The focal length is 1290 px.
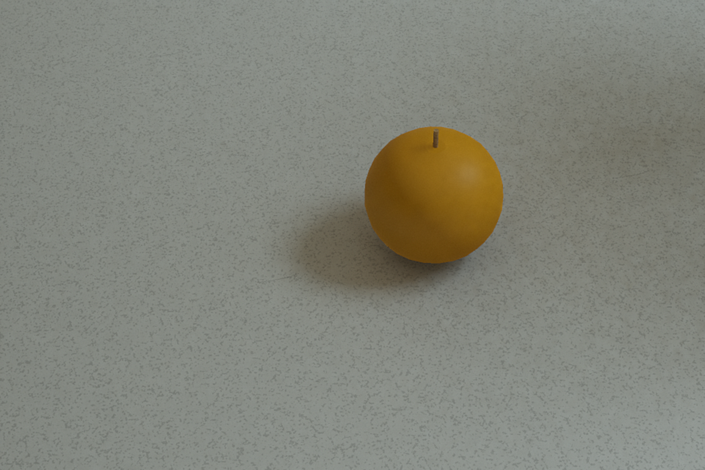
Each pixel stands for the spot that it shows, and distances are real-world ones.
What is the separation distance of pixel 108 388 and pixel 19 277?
91mm

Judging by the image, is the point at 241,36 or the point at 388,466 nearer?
the point at 388,466

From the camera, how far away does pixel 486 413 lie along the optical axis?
590 millimetres

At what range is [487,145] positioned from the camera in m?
0.72

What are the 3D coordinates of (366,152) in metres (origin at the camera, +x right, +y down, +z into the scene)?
(0.008, -0.046, 0.721)

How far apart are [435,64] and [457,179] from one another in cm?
17.9

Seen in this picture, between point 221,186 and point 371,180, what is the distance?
0.11 meters

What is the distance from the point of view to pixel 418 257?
25.00 inches

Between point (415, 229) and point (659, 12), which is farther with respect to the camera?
point (659, 12)

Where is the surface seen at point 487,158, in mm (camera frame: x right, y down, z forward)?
(66, -37, 632)

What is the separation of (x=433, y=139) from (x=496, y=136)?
0.12m

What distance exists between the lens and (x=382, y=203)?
24.62 inches

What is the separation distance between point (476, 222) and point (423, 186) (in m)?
0.03

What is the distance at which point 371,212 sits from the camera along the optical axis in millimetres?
636

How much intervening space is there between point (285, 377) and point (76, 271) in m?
0.13

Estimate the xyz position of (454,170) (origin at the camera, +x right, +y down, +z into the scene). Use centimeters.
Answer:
(4.9, -3.1, 61.7)

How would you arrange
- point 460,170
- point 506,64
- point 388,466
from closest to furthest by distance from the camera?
point 388,466 → point 460,170 → point 506,64

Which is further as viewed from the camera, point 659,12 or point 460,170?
point 659,12

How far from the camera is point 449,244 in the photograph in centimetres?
62.5

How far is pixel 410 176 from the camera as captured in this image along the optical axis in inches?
24.32

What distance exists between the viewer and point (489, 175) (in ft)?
2.06

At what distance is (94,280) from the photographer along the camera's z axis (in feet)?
2.15

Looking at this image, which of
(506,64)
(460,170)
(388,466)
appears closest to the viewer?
(388,466)
